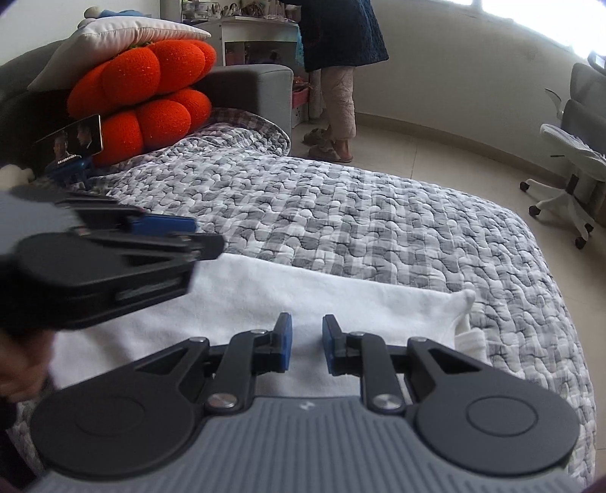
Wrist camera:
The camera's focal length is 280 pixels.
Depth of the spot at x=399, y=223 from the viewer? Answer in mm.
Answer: It's roughly 295 mm from the lens.
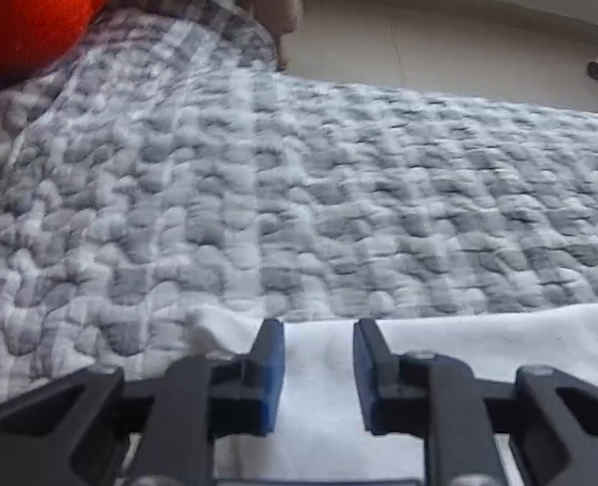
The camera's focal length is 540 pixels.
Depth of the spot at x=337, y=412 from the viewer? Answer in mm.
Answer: It's roughly 180 mm from the lens.
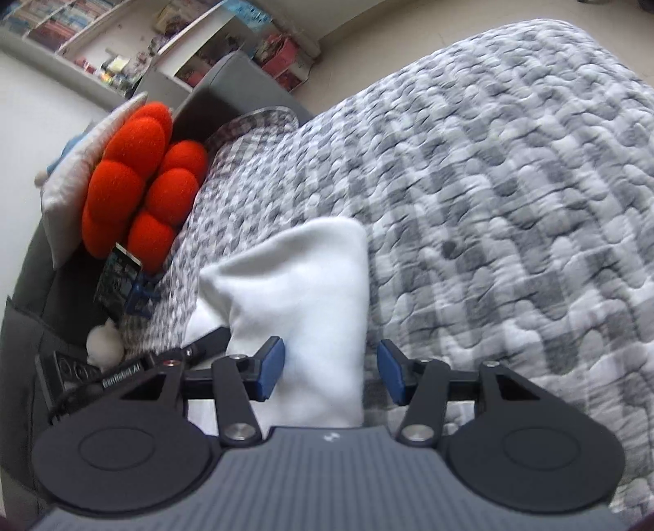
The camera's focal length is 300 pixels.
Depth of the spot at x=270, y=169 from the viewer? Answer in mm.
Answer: It's roughly 372 mm from the lens.
